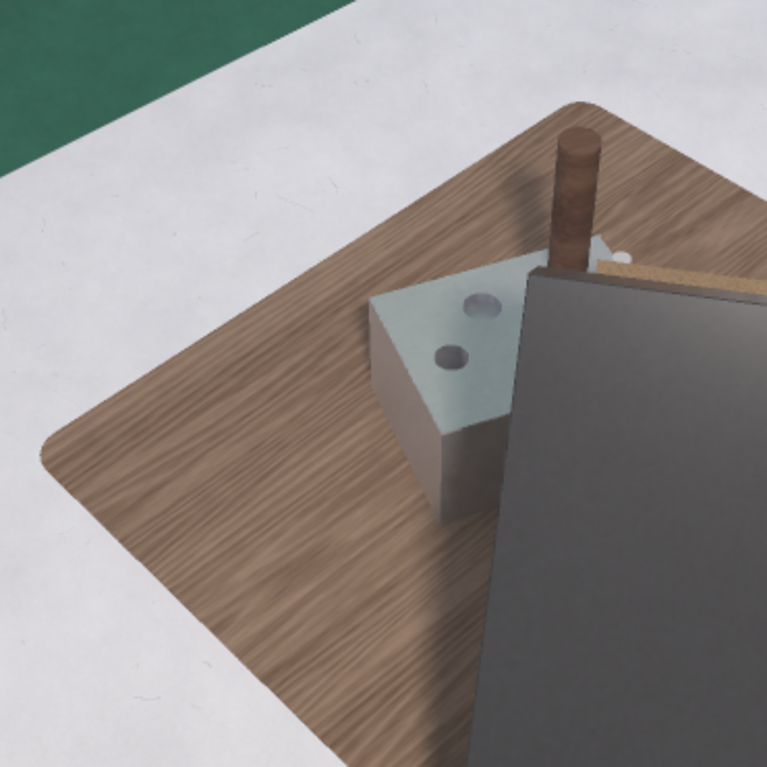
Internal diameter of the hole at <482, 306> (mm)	15 mm
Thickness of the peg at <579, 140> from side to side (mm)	16 mm
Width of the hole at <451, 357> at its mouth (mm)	13 mm
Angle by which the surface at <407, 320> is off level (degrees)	0 deg
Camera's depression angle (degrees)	48 deg
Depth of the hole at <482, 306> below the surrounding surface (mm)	5 mm
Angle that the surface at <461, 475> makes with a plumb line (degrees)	0 deg
